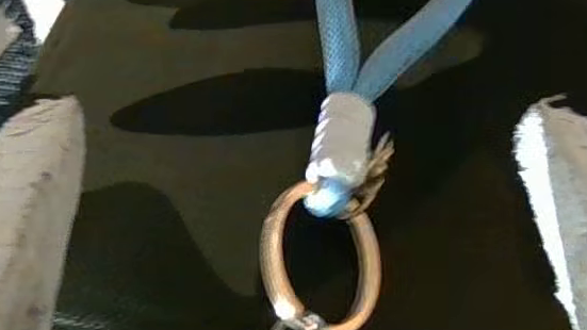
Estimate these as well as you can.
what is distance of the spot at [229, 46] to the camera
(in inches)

7 in

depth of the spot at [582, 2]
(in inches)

9 in

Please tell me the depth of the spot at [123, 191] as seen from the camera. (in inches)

6 in

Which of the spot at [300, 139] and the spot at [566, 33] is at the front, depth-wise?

the spot at [300, 139]

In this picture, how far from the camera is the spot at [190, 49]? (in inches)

7 in

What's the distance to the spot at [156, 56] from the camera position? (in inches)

7 in

